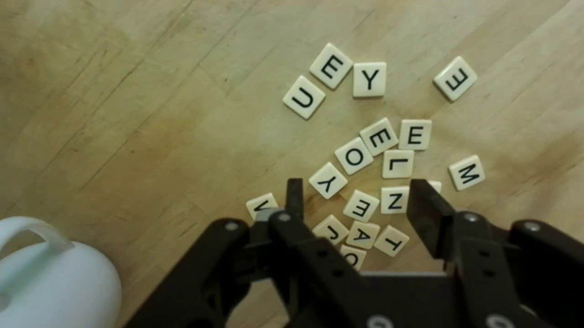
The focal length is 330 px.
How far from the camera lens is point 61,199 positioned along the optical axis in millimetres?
217

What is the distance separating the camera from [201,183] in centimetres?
21.6

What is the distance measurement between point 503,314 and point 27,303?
0.202 m

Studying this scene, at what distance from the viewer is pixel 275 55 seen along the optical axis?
189mm

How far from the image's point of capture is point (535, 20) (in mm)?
187

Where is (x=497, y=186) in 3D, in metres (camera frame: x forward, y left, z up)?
(0.223, -0.135, -0.014)

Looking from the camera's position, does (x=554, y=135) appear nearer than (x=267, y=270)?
No

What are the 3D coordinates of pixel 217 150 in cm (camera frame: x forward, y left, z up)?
(20.8, 4.8, 0.9)

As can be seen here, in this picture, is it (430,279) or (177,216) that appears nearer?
(430,279)

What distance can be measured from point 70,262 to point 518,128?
0.284m

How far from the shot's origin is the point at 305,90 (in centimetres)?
19.3

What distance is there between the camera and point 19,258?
192 mm

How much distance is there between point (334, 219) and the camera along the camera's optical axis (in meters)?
0.224

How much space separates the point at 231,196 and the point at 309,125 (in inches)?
2.75

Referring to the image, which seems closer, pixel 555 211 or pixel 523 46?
pixel 523 46

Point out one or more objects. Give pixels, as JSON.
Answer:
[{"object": "round letter", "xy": [354, 258]}]

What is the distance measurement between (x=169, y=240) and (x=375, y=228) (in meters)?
0.141

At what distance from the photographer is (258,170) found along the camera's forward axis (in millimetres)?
214
